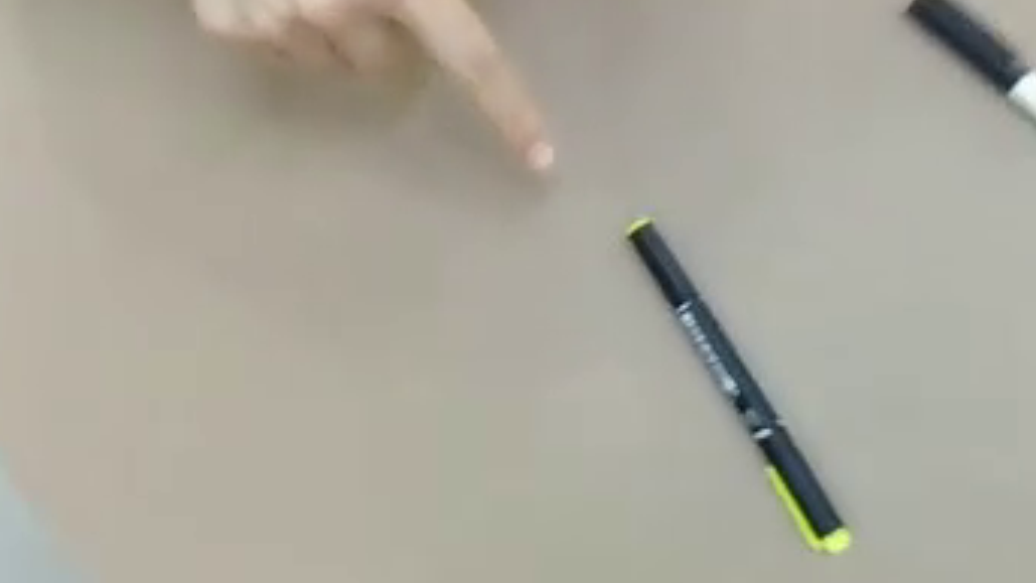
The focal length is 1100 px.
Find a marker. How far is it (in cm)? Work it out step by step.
Pixel: (786, 469)
Opposite edges: (638, 220), (837, 552)
Apparent size = √((837 − 638)² + (552 − 220)²) = 387 px
True size ≈ 13.5 cm
Depth = focal length × true size ÷ apparent size = 1100 × 13.5 ÷ 387 = 38.4 cm
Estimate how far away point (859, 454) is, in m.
0.379
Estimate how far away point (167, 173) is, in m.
0.399
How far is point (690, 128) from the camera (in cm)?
38.6
